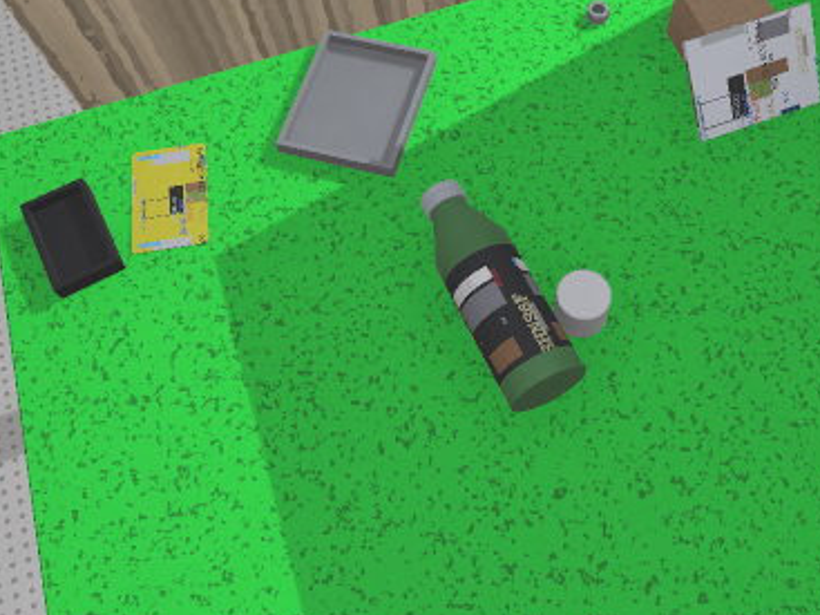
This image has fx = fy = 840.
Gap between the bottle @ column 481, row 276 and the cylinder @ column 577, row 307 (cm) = 0.5
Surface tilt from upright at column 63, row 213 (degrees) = 88
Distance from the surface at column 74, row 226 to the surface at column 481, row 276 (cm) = 30.2
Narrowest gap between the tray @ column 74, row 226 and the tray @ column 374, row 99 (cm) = 13.2
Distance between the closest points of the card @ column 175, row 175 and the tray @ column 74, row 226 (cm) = 0.8
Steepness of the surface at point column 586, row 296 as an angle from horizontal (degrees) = 0
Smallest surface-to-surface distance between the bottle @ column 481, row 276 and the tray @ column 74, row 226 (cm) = 21.1
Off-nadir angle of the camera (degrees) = 25
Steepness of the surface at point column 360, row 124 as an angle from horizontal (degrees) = 0
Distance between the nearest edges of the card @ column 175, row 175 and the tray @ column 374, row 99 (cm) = 5.4
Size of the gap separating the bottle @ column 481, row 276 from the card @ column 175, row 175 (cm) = 15.5
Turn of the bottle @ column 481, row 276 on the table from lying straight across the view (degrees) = 66
